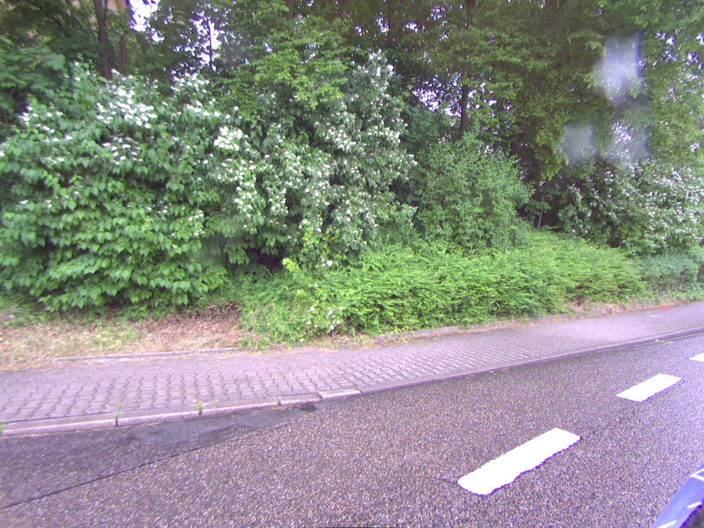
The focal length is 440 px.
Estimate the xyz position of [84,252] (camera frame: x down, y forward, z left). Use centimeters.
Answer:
(-15, 609, 371)

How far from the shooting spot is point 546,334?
7.78m

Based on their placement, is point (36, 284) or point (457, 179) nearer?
point (36, 284)

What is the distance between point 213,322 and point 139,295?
1.14 m

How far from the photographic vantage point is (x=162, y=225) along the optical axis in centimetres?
621

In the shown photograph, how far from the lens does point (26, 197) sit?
590 cm

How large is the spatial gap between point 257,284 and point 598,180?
37.2 feet

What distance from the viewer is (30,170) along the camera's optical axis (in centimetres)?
533

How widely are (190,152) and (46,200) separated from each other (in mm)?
1931

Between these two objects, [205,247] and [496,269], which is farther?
[496,269]

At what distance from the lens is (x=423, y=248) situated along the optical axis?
900 centimetres

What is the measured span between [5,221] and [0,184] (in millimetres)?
534

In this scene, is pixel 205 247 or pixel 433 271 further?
pixel 433 271

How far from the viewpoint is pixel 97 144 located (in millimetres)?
5509

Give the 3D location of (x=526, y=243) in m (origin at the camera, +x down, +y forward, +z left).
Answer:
(-0.47, 10.37, -4.17)

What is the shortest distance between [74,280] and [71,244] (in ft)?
1.57

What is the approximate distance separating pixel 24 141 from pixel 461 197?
768 cm

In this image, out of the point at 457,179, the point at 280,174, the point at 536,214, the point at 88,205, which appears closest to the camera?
the point at 88,205

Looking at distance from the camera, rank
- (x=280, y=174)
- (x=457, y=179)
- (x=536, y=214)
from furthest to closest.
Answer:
(x=536, y=214)
(x=457, y=179)
(x=280, y=174)

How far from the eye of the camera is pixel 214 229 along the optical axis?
6.66 metres

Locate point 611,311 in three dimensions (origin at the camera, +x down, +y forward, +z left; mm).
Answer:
(1104, 10578, -6312)

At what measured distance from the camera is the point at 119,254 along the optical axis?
6.10m

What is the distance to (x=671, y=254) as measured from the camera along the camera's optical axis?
44.0 ft
